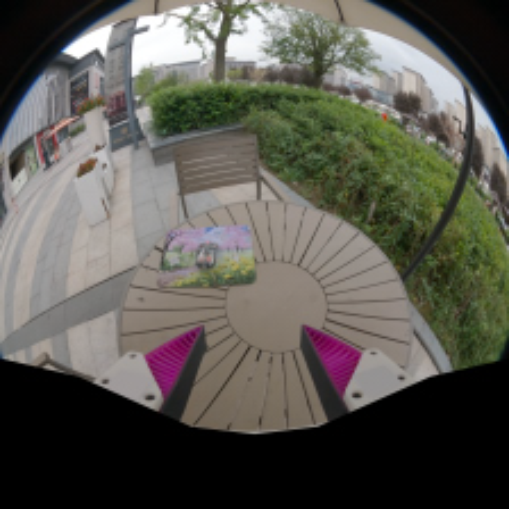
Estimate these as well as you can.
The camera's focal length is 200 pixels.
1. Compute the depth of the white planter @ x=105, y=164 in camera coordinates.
2.101 meters.
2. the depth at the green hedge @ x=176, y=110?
2.399 meters.
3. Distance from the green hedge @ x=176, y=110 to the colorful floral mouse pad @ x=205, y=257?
3.200 meters.
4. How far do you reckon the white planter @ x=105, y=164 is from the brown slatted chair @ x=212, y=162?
2.410 meters.
